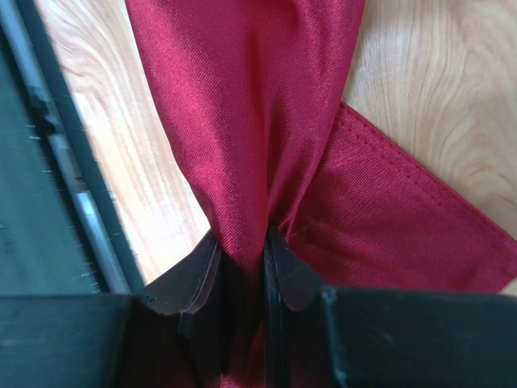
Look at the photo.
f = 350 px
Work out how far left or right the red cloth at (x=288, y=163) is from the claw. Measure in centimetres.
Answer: 1.8 centimetres to the right
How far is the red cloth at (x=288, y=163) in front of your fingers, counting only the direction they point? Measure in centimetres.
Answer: approximately 1.1 centimetres
